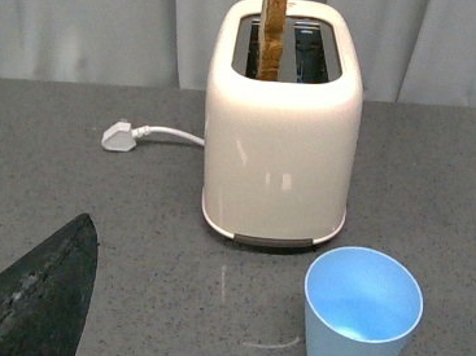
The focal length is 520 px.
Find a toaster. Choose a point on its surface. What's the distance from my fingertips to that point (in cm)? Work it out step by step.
Where the fingertips would meet: pixel (313, 233), depth ≈ 10.2 cm
Toaster: pixel (280, 137), depth ≈ 41.0 cm
Ahead = object depth - fingertip depth = 41.0 - 10.2 = 30.8 cm
Right of the fingertips ≈ 0.5 cm
Down from the fingertips ≈ -2.0 cm
Total distance = √(ahead² + right² + down²) = √(30.8² + 0.5² + (-2.0)²) = 30.9 cm
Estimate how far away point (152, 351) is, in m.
0.39
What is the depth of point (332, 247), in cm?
49.2
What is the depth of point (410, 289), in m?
0.36
